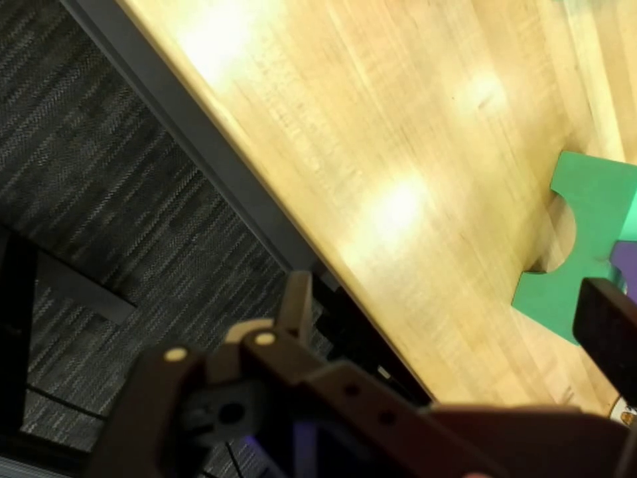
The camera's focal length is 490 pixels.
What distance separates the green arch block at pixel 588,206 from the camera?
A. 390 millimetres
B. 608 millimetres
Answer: A
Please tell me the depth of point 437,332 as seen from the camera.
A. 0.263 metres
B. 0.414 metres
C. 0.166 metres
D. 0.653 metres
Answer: B
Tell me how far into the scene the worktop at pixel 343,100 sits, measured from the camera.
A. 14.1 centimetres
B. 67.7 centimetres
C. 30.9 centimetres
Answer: C
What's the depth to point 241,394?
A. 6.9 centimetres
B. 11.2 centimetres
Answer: B
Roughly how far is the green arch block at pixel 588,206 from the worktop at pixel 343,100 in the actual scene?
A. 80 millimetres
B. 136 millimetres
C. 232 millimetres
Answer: C
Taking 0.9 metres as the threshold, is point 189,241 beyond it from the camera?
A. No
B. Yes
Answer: B
